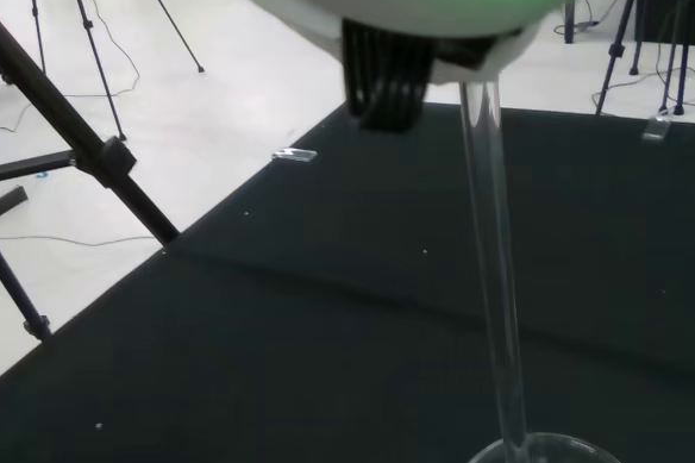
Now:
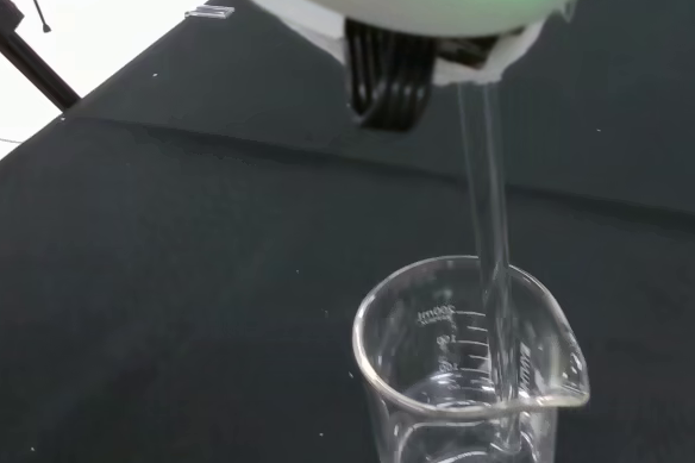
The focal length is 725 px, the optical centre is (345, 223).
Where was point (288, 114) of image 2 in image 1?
[368, 259]
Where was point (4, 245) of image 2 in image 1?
[112, 374]
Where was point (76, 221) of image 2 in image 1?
[177, 354]
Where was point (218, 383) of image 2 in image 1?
out of view
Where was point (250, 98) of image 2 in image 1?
[332, 241]
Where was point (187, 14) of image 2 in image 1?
[274, 156]
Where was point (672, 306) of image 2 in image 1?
out of view
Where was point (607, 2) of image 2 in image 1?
[665, 165]
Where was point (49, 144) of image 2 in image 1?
[151, 277]
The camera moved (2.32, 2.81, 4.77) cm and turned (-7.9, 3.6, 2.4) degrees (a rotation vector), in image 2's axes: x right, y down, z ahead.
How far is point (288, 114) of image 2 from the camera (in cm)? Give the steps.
In image 1: (368, 259)
Lens distortion: small
Without the rotation = (368, 259) rotated by (7.9, -3.6, -2.4) degrees = (322, 159)
Parallax in y = 159 - 114 = 45 px
Pixels from centre = 159 - 223 = -64 px
Depth = (focal length × move down - pixels from centre × move ahead) / parallax = (725 × 2.81 - (-64) × 4.77) / 45 = (2037.25 - (-305.28)) / 45 = 2342.53 / 45 = 52.1 cm
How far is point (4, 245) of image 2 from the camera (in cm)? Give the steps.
In image 1: (112, 374)
Lens distortion: small
Without the rotation = (112, 374) rotated by (7.9, -3.6, -2.4) degrees = (70, 285)
Parallax in x = 70 - 4 = 66 px
Pixels from centre = 70 - 345 = -275 px
Depth = (focal length × move right - pixels from centre × move ahead) / parallax = (725 × 2.32 - (-275) × 4.77) / 66 = (1682 - (-1311.75)) / 66 = 2993.75 / 66 = 45.4 cm
